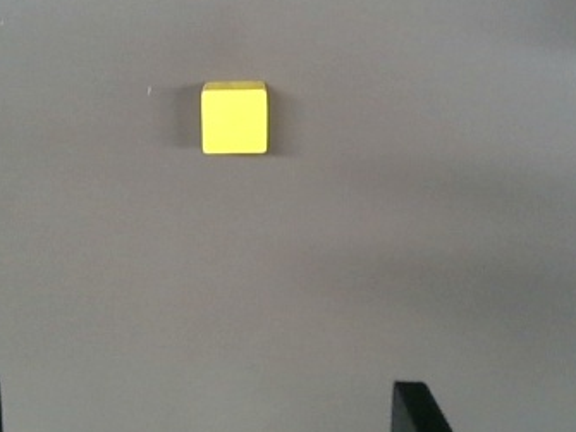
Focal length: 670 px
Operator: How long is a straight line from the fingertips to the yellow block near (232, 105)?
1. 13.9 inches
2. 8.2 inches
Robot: 1. 13.9 inches
